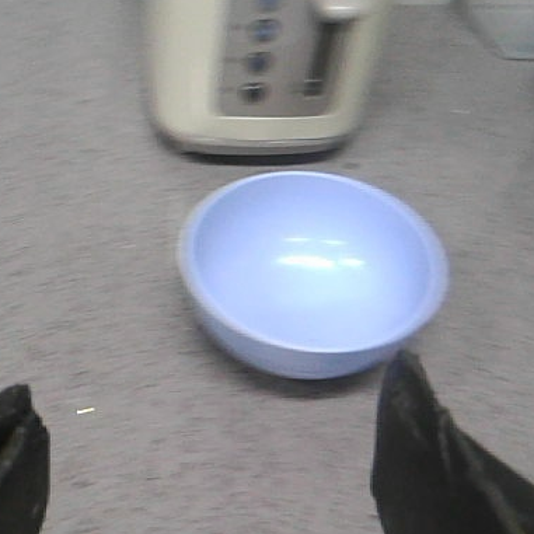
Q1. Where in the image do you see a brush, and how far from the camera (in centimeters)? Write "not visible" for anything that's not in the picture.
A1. not visible

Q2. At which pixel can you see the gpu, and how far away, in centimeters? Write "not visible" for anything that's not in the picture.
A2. not visible

